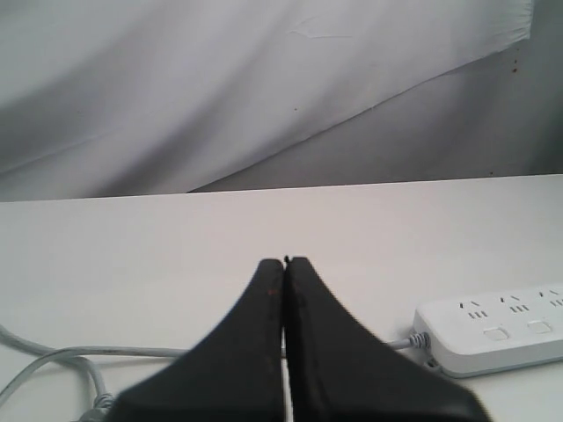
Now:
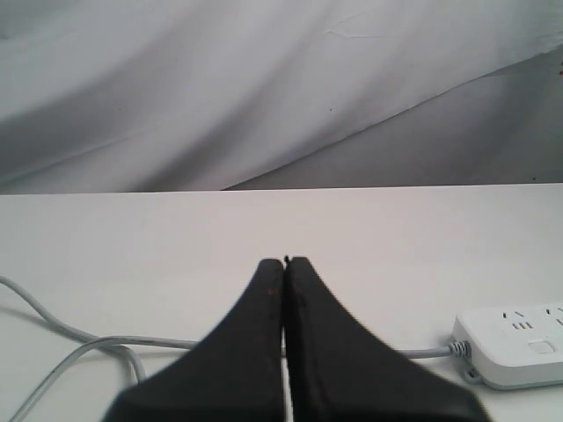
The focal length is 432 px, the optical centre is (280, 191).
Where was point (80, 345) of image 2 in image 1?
[35, 358]
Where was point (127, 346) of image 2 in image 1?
[86, 357]
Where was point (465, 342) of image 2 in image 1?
[424, 333]
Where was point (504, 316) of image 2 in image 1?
[461, 306]
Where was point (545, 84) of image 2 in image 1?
[500, 81]
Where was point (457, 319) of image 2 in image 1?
[417, 312]
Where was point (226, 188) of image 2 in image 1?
[192, 190]
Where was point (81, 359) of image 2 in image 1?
[36, 373]
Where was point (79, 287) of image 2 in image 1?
[36, 297]
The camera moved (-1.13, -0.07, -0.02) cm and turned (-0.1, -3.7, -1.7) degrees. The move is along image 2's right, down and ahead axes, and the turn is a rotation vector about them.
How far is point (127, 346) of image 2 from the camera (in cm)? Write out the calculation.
In image 1: (86, 357)
Lens distortion: small
With the camera's turn undone = (86, 357) rotated by (0.1, 3.7, 1.7) degrees = (114, 346)
Disparity in x = 114 - 127 = -13 px
Pixels from centre = 114 - 280 = -166 px
Depth = (focal length * move right - pixels from centre * move ahead) / disparity = (432 * (-1.13) - (-166) * (-0.02)) / (-13) = (-488.16 - 3.32) / (-13) = -491.48 / (-13) = 37.8 cm
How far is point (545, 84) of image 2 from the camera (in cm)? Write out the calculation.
In image 1: (500, 81)
Lens distortion: small
With the camera's turn undone = (500, 81) rotated by (0.1, 3.7, 1.7) degrees = (540, 83)
Disparity in x = 540 - 545 = -5 px, too small to triangulate
Estimated depth ≈ 89.8 cm
